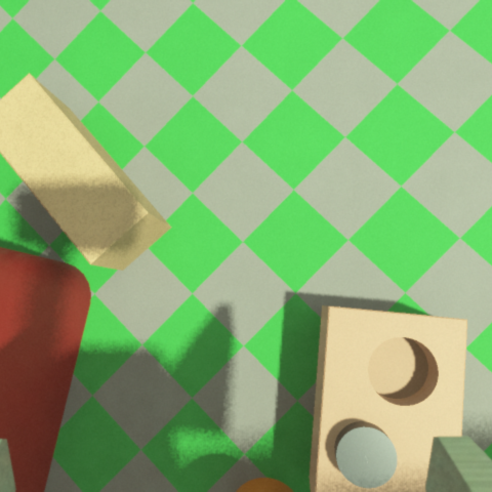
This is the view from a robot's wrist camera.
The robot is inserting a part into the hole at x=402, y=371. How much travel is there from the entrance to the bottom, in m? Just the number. 0.017
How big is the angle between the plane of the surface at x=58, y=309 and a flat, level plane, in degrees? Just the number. 90
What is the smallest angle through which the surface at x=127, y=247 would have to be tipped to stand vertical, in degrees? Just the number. 0
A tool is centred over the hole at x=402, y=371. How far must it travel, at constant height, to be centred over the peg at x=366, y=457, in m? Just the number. 0.036
